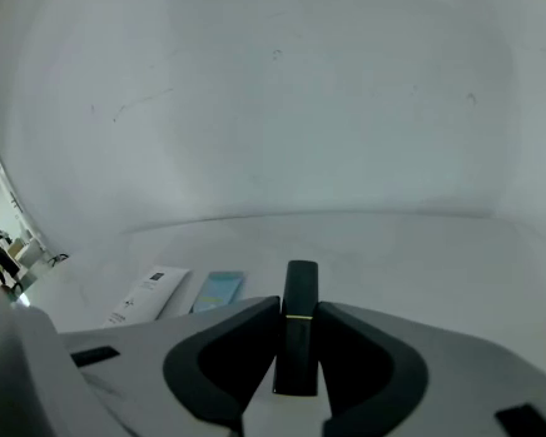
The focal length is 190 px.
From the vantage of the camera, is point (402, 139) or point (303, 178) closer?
point (402, 139)

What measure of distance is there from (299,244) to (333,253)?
35 mm

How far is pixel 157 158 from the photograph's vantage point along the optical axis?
0.785 feet

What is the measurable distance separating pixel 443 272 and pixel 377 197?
3.92 inches

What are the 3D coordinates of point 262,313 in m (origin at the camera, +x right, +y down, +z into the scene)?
(-0.006, 0.048, 0.090)

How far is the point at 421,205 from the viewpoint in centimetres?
16.7

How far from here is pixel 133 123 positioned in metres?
0.217

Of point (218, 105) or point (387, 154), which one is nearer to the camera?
point (387, 154)

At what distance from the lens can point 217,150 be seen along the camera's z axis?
206mm

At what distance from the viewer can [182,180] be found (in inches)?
9.79

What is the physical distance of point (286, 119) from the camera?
0.540 ft

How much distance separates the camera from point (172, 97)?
0.596 feet

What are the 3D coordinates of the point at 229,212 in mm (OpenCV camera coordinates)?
(-59, -8, 255)

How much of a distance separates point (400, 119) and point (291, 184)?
0.129 metres

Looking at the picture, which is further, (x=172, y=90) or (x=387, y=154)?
(x=172, y=90)

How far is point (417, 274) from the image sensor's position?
122mm

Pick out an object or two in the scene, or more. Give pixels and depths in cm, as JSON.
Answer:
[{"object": "lipstick", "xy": [297, 322], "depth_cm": 10.1}, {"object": "white tube", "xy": [147, 294], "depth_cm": 15.7}]

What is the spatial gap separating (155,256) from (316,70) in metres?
0.273
